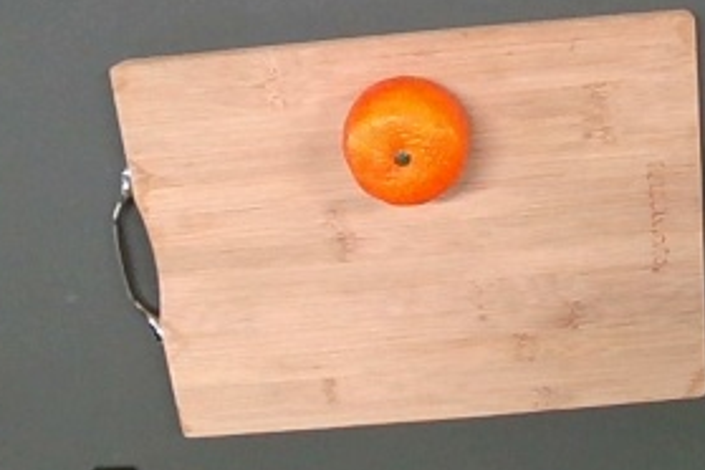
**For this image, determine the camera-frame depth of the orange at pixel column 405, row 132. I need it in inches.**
~20.1 inches.

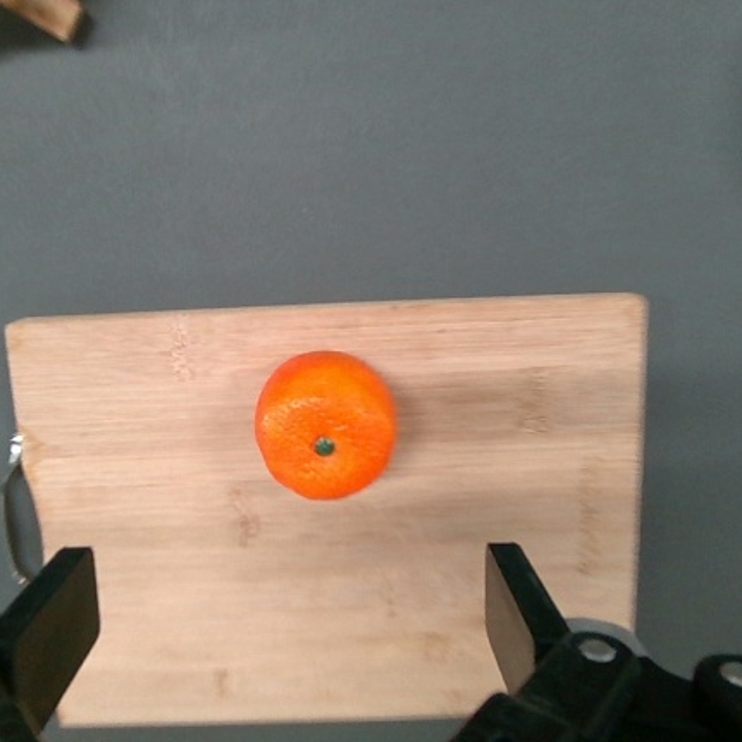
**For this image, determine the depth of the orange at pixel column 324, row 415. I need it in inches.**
~11.8 inches.

